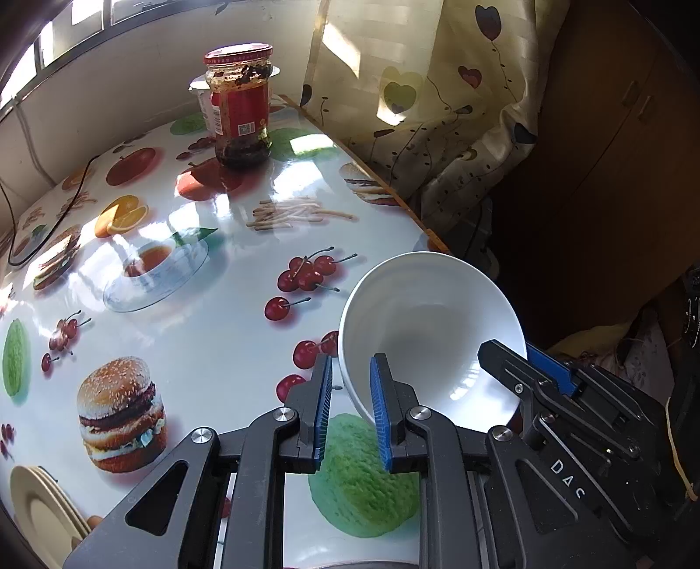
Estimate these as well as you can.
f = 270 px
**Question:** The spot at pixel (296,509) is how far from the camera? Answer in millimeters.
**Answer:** 124 mm

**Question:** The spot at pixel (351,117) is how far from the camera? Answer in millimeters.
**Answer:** 360 mm

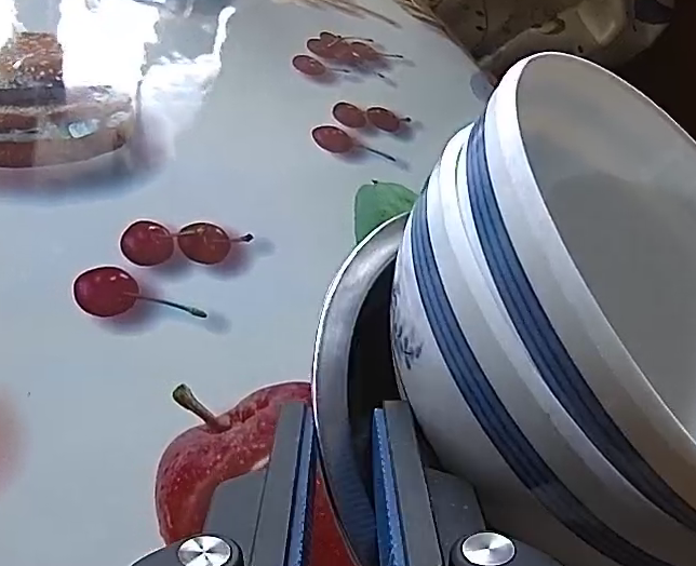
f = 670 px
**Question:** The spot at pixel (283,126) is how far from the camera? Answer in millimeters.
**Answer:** 285 mm

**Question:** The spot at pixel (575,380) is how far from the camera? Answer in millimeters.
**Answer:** 87 mm

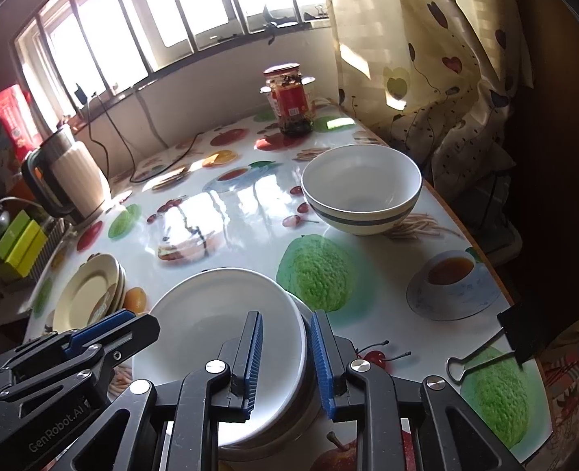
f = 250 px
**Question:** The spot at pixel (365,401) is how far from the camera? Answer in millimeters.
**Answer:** 60 mm

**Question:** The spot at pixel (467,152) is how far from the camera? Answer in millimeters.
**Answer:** 399 mm

